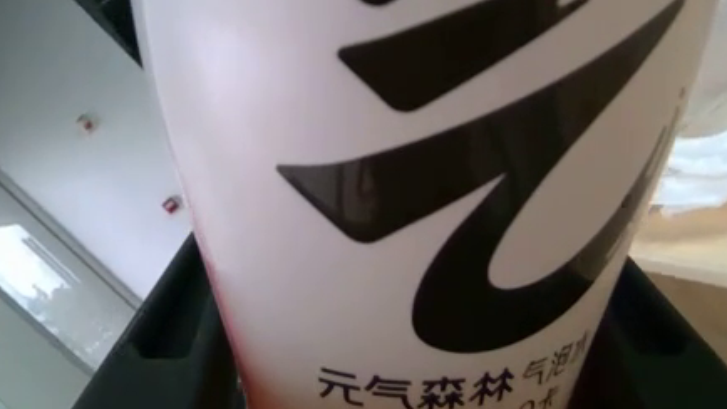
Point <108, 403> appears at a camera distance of 2.8 in.
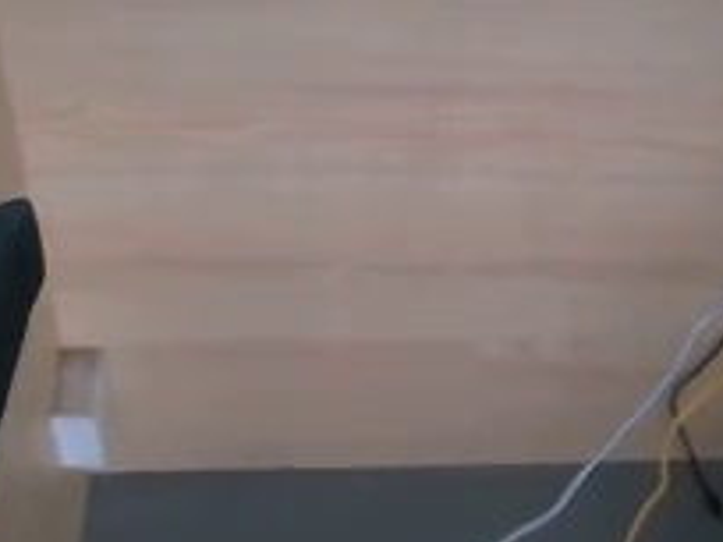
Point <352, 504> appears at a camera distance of 49.4 in.
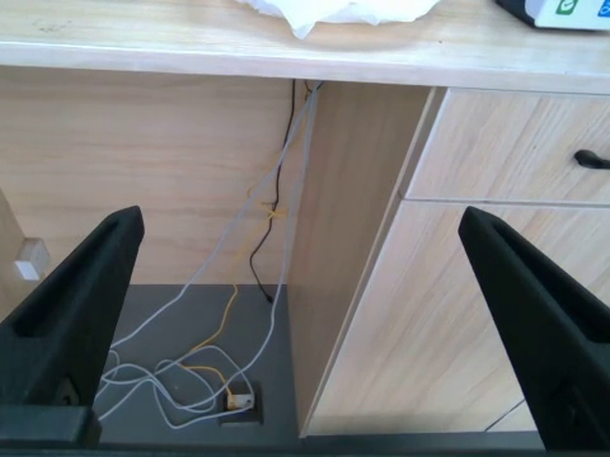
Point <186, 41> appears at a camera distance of 13.6 in.
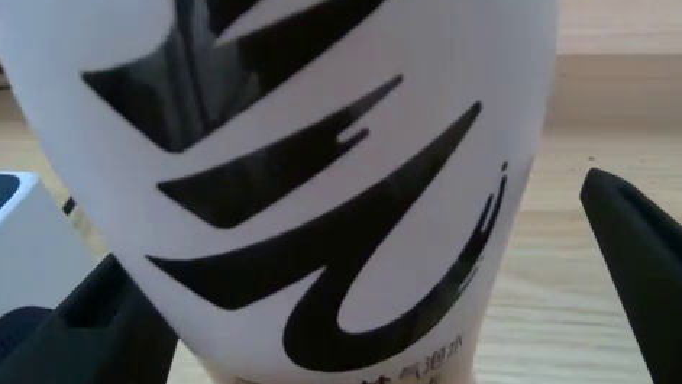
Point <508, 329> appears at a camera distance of 7.4 in.
